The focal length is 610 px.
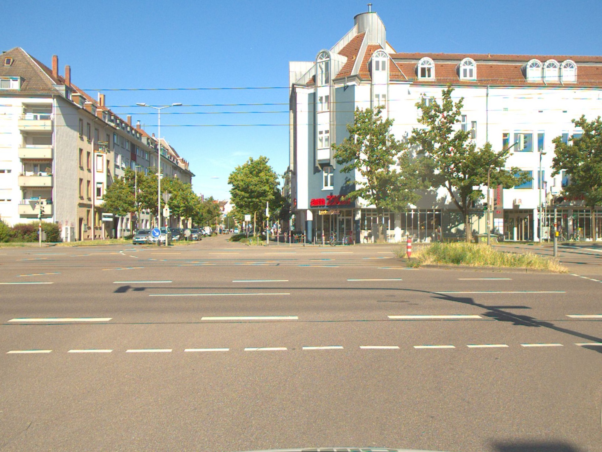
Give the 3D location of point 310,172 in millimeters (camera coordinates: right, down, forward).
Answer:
(857, -4688, 56069)

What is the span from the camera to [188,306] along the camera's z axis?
11.2 metres

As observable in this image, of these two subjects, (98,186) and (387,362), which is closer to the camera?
(387,362)

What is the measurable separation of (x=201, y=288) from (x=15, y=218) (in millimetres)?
53390

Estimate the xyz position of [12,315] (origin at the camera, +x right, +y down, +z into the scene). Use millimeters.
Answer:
(-4864, 1432, 10391)

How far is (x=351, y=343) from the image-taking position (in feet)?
25.3

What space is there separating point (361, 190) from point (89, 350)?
39.6 metres

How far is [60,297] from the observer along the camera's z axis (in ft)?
41.6

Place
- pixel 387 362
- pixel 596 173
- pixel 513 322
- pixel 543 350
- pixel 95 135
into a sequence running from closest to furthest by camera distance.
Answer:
pixel 387 362 < pixel 543 350 < pixel 513 322 < pixel 596 173 < pixel 95 135

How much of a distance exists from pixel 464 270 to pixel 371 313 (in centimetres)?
904

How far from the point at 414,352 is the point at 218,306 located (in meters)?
4.93

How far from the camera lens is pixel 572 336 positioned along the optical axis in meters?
8.05

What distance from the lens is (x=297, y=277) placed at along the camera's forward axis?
1673 cm

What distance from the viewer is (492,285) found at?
14353 mm

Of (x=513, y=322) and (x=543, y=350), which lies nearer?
(x=543, y=350)

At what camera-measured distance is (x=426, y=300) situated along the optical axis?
38.1 ft

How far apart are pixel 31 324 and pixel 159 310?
7.03 feet

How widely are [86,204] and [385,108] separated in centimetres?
4061

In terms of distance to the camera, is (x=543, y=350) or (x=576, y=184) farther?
(x=576, y=184)

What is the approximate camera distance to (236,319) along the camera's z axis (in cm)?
969

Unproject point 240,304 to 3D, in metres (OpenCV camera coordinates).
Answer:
(-1.12, 1.39, 11.38)

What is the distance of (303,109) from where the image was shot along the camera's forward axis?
56.0m

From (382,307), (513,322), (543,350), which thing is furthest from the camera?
(382,307)
